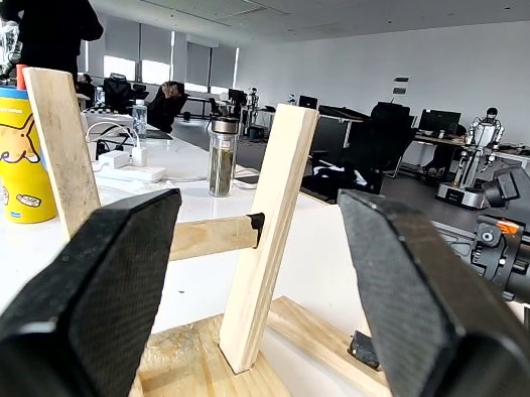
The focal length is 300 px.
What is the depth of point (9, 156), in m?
0.454
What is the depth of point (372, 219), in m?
0.076
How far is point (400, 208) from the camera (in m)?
0.074
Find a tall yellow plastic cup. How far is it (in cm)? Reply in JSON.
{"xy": [18, 156], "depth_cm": 45.5}
